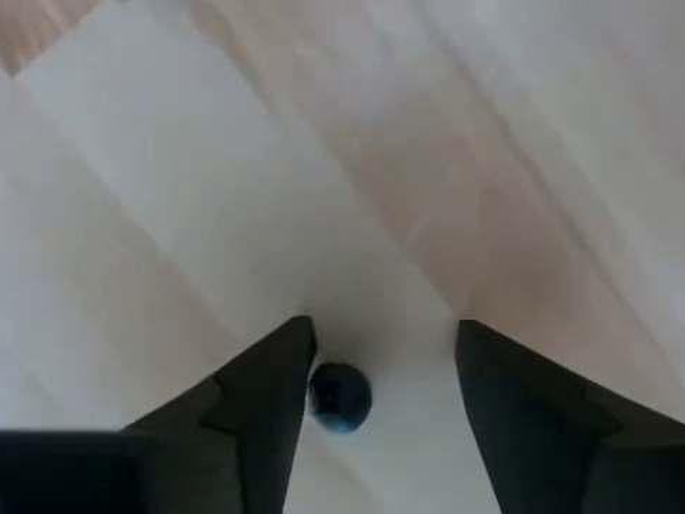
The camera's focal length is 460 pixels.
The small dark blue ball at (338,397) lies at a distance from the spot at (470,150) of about 0.063 metres.
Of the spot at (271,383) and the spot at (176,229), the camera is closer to the spot at (271,383).
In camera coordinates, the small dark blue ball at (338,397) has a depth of 0.106 metres.
